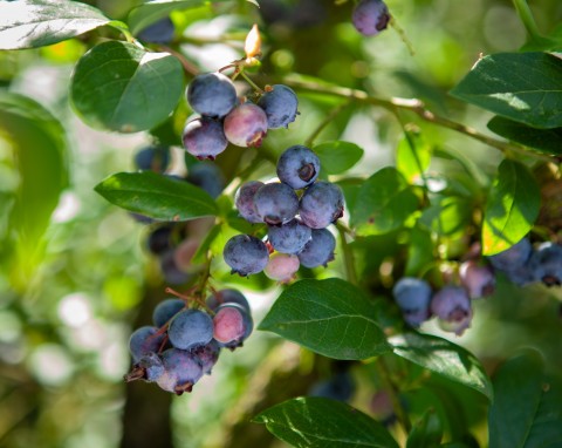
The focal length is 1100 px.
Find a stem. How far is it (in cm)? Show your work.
Location: (413, 108)
Edge pixels: (287, 80), (549, 157)
Span in the image = √((549 − 287)² + (157 − 80)²) = 273 px
Real span ≈ 9.7 cm
Distance = focal length × real span / span in the image = 1100 × 9.7 / 273 = 39.1 cm
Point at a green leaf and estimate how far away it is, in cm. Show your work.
Location: (327, 319)
Edge pixels: (274, 304), (384, 336)
Span in the image = √((384 − 274)² + (336 − 304)²) = 115 px
Real span ≈ 3.4 cm
Distance = focal length × real span / span in the image = 1100 × 3.4 / 115 = 32.5 cm
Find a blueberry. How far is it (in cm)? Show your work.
Location: (212, 95)
Edge pixels: (187, 88), (237, 101)
Span in the image = √((237 − 187)² + (101 − 88)²) = 52 px
Real span ≈ 1.4 cm
Distance = focal length × real span / span in the image = 1100 × 1.4 / 52 = 29.6 cm
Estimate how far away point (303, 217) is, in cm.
31.6
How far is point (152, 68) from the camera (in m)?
0.310
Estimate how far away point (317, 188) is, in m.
0.315
